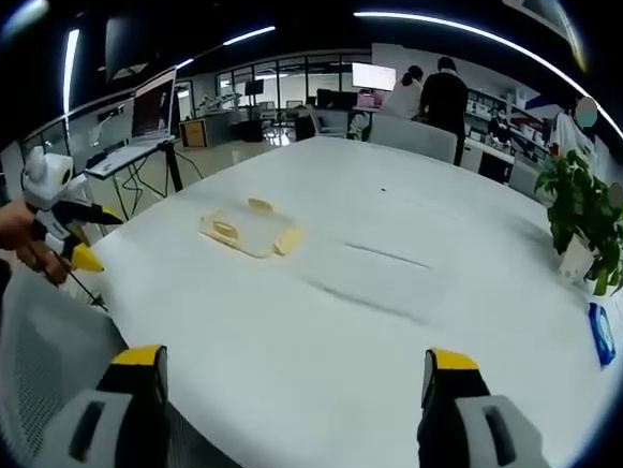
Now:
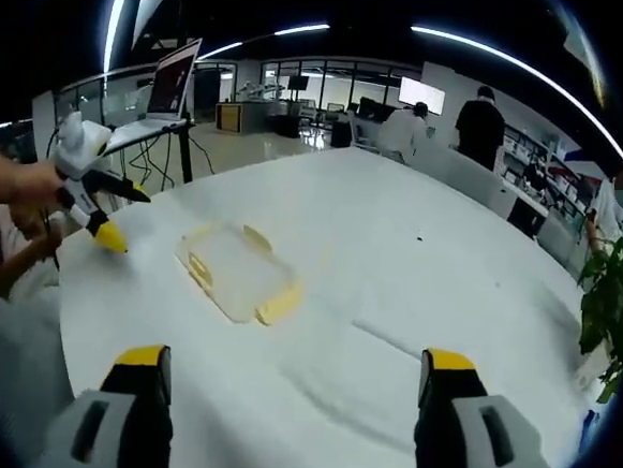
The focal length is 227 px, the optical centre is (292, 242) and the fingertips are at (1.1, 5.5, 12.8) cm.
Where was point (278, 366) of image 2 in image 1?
[298, 278]
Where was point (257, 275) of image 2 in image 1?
[267, 227]
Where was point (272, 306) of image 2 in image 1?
[285, 240]
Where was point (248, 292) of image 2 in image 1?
[264, 237]
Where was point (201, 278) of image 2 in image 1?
[226, 237]
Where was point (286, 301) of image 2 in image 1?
[294, 236]
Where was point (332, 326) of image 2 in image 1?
[331, 247]
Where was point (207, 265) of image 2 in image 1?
[231, 225]
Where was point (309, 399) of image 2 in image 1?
[328, 293]
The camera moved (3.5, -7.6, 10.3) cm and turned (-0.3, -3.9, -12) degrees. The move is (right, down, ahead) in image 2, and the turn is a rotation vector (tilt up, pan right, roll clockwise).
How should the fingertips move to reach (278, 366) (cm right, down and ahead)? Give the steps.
In image 1: (298, 278)
Lens distortion: too large to triangulate
Depth ≈ 20.1 cm
Right of the camera ≈ -1.5 cm
Down from the camera ≈ 12.4 cm
From the fingertips = (right, down, depth) − fingertips = (-1.5, 12.4, 20.1) − (1.1, 5.5, 12.8) = (-2.6, 6.9, 7.3) cm
If I closed now, would that point be between the fingertips? no
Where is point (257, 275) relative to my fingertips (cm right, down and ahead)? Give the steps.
In image 1: (267, 227)
Lens distortion: small
Corrected for the turn = (267, 227) rotated by (0.3, 3.9, 12) degrees = (286, 223)
Disparity in y = 223 − 275 = -52 px
Pixels from centre = 223 − 242 = -19 px
Depth = (focal length × move down − pixels from centre × move ahead) / disparity = (227 × (-7.6) − (-19) × 10.3) / (-52) = (-1725.2 − (-195.7)) / (-52) = -1529.5 / (-52) = 29.4 cm
Right of the camera = (x − centre x) × depth / focal length = (257 − 292) × 29.4 / 227 = -4.5 cm
Down from the camera = (y − centre y) × depth / focal length = (275 − 242) × 29.4 / 227 = 4.3 cm
From the fingertips = (right, down, depth) − fingertips = (-4.5, 4.3, 29.4) − (1.1, 5.5, 12.8) = (-5.6, -1.2, 16.6) cm
If I closed now, would that point be between the fingertips? no
